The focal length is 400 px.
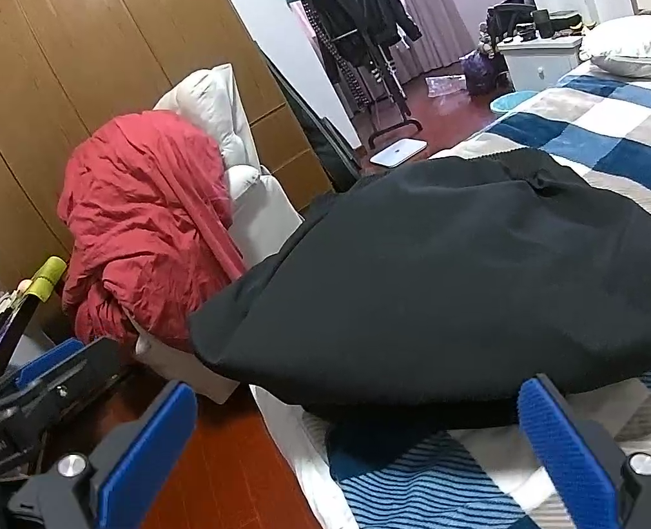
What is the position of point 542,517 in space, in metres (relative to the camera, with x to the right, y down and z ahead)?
(0.166, 0.200, 0.228)

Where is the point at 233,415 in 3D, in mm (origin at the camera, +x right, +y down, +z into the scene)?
(-311, 493, 1213)

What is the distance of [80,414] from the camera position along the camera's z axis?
5.518 feet

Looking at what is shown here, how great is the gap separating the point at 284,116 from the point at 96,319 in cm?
130.8

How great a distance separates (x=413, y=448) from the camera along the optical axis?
0.341m

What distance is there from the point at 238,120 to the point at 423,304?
108.1cm

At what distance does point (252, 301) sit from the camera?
1.488ft

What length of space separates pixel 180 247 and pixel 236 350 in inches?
24.07

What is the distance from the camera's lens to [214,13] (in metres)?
1.568

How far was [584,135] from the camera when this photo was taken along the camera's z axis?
0.634 metres

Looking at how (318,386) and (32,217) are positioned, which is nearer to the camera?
(318,386)

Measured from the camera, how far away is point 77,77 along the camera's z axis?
1.402 meters

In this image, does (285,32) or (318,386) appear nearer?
(318,386)

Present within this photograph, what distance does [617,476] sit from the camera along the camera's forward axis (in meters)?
0.057

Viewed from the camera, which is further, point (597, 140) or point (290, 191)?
point (290, 191)

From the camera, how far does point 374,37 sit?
7.377 feet

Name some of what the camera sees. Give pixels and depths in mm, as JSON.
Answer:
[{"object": "wooden wardrobe", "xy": [68, 67], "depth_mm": 1362}]

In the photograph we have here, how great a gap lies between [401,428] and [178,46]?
1.858m
